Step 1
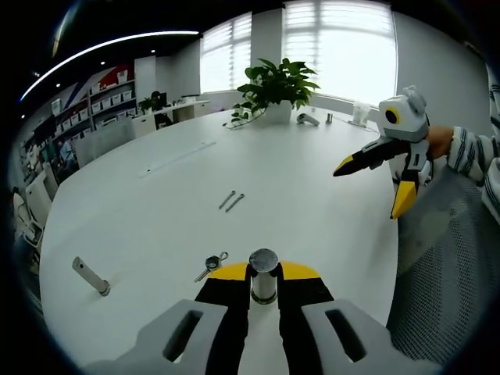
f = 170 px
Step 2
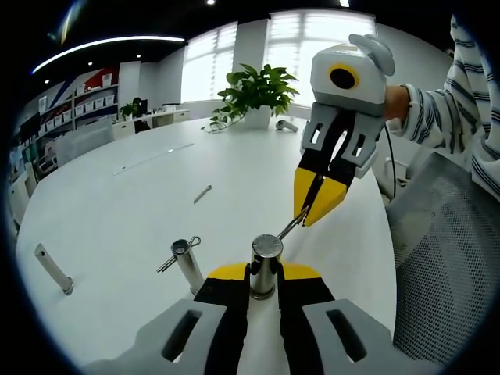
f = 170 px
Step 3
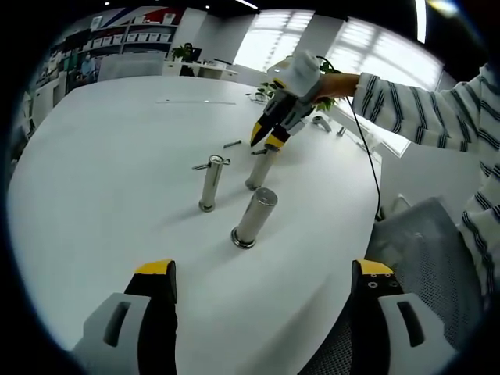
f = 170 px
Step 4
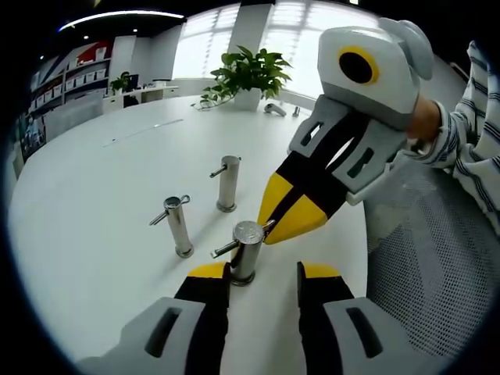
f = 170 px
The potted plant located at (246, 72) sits 0.64 meters from the camera.
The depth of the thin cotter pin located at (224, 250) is 0.09 meters.
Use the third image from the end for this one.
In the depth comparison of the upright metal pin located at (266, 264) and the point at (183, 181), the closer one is the upright metal pin located at (266, 264).
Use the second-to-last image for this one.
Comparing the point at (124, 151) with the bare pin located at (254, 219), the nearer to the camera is the bare pin located at (254, 219).
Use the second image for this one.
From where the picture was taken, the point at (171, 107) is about 2.87 meters away.
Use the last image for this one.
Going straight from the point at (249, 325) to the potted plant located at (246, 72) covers 0.87 meters.
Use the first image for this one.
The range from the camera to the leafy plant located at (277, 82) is 0.67 meters.
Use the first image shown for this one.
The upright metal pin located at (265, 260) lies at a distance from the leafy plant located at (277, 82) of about 0.80 meters.
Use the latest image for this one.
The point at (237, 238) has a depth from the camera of 0.09 meters.
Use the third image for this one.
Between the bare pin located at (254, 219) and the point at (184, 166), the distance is 0.14 meters.
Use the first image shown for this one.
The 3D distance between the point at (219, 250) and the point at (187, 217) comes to 0.09 meters.
